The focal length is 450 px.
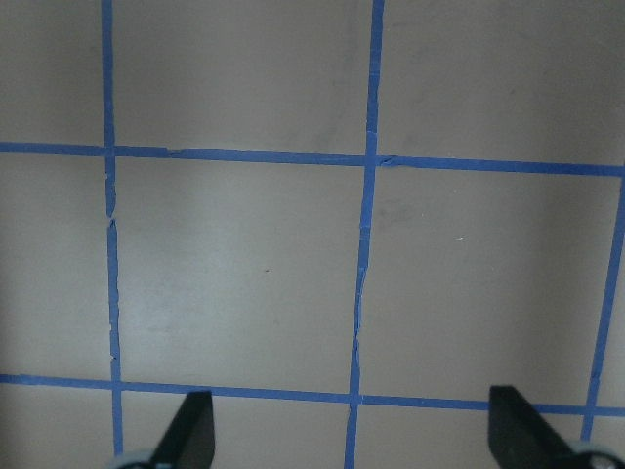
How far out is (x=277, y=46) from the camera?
40.6cm

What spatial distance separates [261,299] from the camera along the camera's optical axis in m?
0.446

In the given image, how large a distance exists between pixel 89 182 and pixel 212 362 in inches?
8.34

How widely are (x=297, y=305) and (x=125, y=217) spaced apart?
0.186 m

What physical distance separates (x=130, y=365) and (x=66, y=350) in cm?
6.6

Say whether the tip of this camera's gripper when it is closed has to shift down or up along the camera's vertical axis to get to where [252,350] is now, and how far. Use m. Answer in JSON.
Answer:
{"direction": "down", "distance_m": 0.057}

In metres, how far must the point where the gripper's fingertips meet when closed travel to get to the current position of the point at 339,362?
0.302

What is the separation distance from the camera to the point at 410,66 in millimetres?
405

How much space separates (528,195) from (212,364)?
1.140ft

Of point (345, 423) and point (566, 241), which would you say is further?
point (345, 423)

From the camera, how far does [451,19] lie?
39.7 centimetres

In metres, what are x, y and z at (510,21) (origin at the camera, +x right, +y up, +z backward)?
(0.172, 0.188, -0.396)

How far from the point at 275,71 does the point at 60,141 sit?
0.699ft

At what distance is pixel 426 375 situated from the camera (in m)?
0.454

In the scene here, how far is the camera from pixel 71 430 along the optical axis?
0.476 metres

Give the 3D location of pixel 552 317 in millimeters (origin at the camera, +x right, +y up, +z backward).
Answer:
(232, -79, -440)

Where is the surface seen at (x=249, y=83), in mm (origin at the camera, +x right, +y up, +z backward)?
(-58, 138, -412)

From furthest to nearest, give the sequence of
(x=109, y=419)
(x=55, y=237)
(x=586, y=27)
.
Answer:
(x=109, y=419) > (x=55, y=237) > (x=586, y=27)

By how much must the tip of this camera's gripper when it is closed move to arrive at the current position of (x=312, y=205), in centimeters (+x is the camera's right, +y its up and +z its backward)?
(-1.3, 8.6, -26.8)

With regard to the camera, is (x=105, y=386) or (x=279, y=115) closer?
(x=279, y=115)

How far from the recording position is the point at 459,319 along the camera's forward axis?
44.3 cm

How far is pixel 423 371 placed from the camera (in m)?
0.454

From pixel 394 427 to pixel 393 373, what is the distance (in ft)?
0.194

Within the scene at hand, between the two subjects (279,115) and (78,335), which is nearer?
(279,115)

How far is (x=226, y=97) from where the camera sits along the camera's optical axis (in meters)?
0.414

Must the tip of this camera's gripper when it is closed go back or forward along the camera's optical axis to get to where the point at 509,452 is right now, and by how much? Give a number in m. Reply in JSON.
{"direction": "back", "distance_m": 0.031}

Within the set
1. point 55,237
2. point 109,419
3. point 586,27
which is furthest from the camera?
point 109,419
